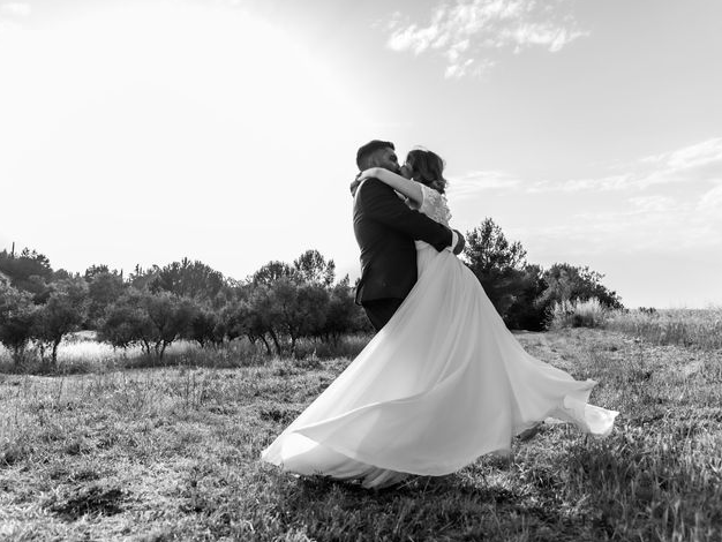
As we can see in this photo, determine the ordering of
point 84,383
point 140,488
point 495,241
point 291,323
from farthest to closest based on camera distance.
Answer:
point 495,241, point 291,323, point 84,383, point 140,488

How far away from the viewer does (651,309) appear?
2590cm

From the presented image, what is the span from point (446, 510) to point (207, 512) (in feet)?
5.16

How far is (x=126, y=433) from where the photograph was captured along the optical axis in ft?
18.8

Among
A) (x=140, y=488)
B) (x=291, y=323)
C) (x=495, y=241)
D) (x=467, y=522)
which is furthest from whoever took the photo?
(x=495, y=241)

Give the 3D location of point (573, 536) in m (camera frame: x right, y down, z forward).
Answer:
(1.24, 1.55, 3.17)

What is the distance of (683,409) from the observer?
230 inches

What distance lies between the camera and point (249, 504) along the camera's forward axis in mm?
3627

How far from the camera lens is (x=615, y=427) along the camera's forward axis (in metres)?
4.93

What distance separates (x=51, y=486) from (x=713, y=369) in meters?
10.2

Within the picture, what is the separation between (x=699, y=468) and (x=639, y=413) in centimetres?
211

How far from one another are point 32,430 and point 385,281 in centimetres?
416

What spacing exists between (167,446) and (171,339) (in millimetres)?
19236

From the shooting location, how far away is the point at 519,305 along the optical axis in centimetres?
4099

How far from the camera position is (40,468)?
15.1ft

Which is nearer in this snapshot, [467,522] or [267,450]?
[467,522]

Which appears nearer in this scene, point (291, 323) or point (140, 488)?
point (140, 488)

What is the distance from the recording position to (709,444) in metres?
4.19

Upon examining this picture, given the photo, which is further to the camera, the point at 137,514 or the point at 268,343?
the point at 268,343

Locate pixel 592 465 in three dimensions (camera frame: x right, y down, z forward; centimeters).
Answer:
(165, 139, 388)

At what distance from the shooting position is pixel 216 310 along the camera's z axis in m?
26.8

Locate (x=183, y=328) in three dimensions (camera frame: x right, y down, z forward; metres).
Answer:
(-7.64, 2.46, 23.51)

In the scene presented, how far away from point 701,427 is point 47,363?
20653 millimetres
